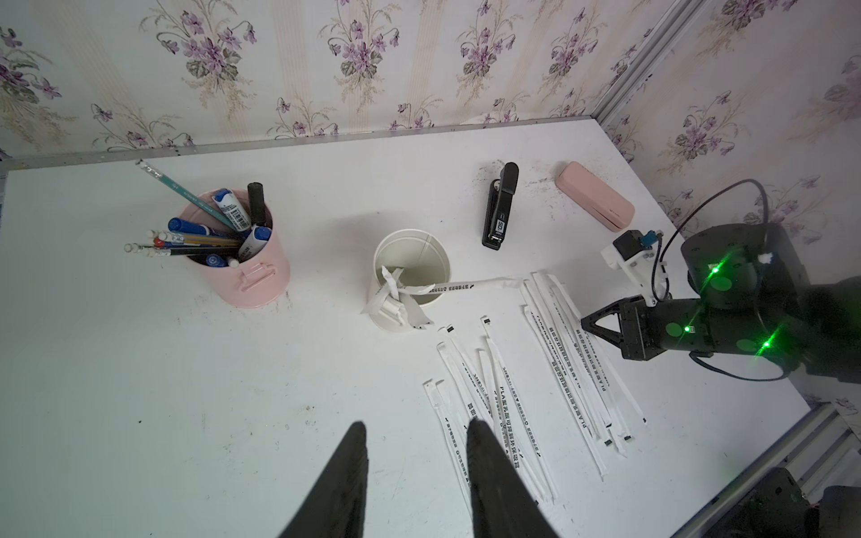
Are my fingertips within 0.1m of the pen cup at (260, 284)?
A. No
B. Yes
A. No
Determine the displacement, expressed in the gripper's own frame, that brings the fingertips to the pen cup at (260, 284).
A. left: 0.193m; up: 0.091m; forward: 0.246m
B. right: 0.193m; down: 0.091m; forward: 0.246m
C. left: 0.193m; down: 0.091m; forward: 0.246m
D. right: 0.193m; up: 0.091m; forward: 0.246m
C. left: 0.193m; down: 0.091m; forward: 0.246m
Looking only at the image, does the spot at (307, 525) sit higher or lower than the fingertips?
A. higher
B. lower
B. lower
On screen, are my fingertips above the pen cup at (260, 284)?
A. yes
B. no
B. no
